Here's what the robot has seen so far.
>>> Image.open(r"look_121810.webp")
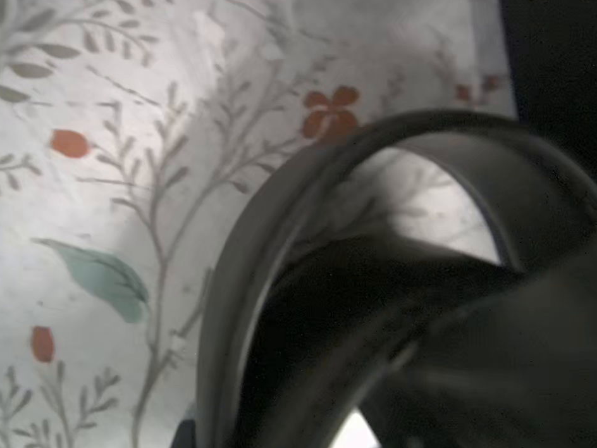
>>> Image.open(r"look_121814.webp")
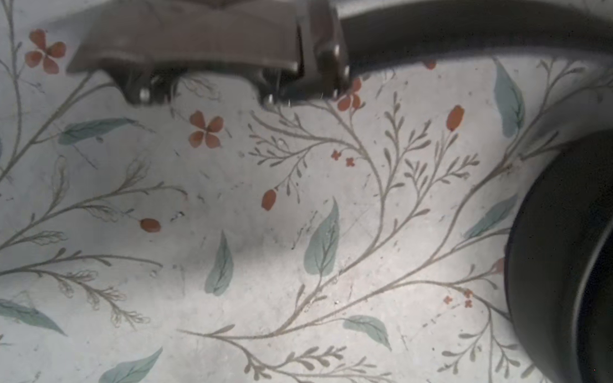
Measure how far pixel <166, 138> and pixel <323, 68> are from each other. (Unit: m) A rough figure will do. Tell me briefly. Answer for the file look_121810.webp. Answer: The Euclidean distance from pixel <166, 138> to pixel <323, 68> measures 0.04 m.
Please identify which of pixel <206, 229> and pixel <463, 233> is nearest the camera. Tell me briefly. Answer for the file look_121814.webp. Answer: Out of pixel <206, 229> and pixel <463, 233>, closest to the camera is pixel <206, 229>.
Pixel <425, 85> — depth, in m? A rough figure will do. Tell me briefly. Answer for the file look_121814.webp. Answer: From the lens, pixel <425, 85> is about 0.16 m away.
